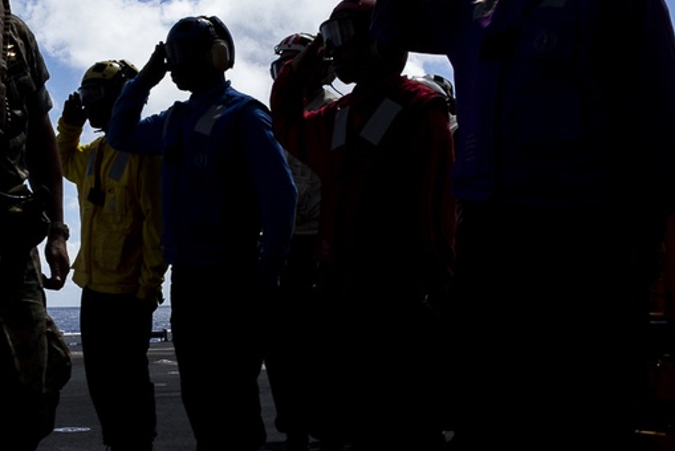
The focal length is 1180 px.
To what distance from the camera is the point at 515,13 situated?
3.16 m

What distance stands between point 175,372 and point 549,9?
17155mm

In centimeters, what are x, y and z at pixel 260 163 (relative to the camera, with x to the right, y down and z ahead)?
(-33, -26, 501)

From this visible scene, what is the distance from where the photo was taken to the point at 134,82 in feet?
18.2

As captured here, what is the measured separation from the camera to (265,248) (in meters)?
4.89

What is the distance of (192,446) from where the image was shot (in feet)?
27.8

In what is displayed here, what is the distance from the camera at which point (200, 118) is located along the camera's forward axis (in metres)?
5.16

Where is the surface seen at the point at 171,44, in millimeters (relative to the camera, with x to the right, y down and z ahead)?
(-732, -797, 5241)

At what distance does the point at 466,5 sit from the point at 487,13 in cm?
21

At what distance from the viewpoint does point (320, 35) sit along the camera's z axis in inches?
173

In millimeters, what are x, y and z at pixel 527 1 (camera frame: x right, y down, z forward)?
(502, -590, 3145)

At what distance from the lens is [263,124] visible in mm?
5076

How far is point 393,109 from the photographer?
4.12 m

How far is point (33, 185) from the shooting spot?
11.5 feet
